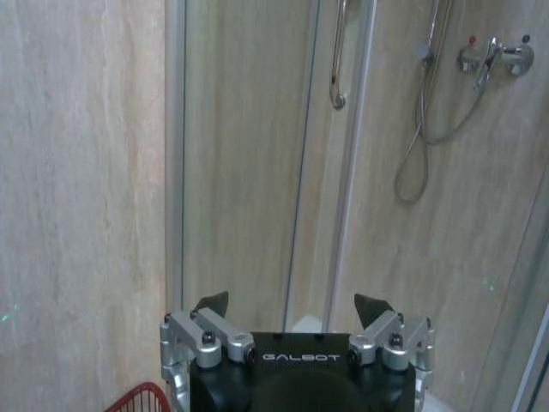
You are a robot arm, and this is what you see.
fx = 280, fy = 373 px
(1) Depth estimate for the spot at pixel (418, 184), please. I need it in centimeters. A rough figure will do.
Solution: 112
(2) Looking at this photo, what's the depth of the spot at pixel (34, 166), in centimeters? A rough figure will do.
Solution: 53
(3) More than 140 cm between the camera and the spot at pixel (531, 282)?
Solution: no
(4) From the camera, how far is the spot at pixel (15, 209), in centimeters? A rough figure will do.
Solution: 52
